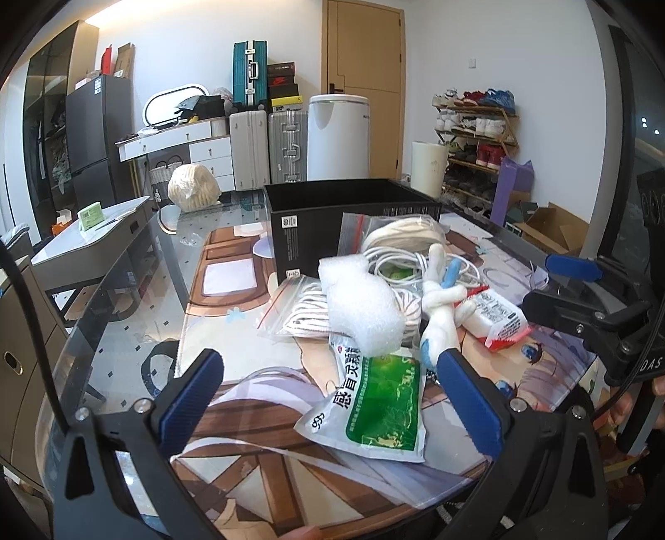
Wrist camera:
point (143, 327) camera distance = 7.3in
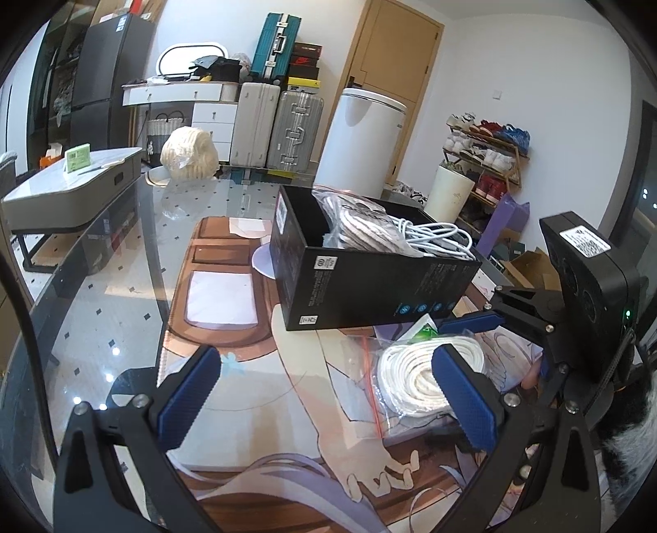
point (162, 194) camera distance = 13.0in
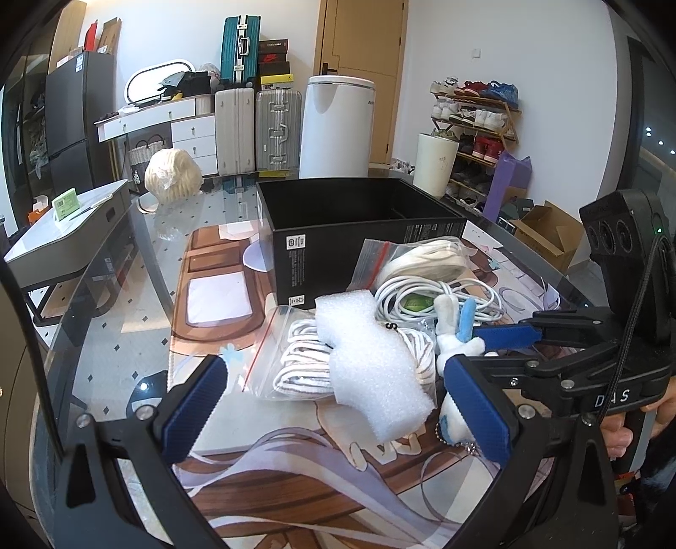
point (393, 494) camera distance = 3.9in
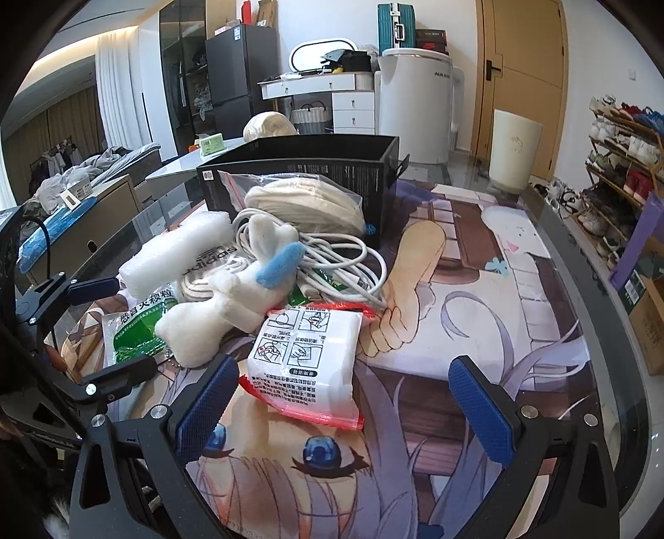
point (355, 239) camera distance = 6.3in
